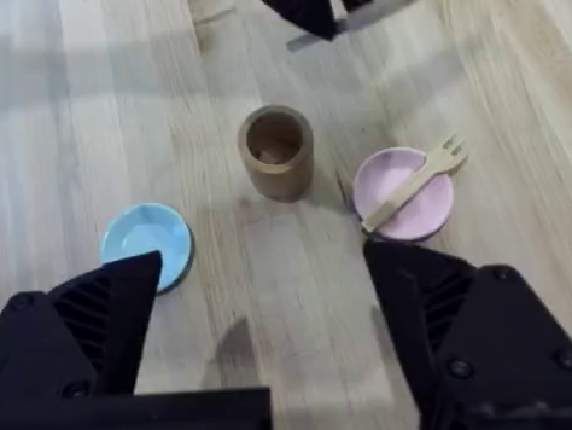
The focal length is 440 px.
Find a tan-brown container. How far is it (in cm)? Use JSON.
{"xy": [274, 133], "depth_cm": 36.4}
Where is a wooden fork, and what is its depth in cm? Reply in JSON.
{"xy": [445, 157], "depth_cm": 35.6}
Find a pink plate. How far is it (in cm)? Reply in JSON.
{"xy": [392, 163], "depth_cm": 37.3}
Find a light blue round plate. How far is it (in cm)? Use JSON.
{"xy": [149, 228], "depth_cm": 38.6}
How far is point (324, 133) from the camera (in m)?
0.396
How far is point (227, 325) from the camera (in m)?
0.357
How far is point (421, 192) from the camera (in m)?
0.361
